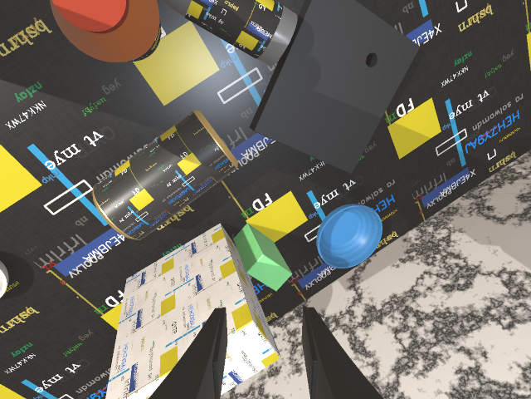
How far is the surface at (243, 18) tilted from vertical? Approximately 76°
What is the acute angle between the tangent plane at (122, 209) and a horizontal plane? Approximately 15°
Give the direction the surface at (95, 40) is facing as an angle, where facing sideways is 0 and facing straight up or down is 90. Approximately 24°
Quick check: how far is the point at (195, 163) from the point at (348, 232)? Approximately 241 mm
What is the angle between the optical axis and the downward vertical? Approximately 28°
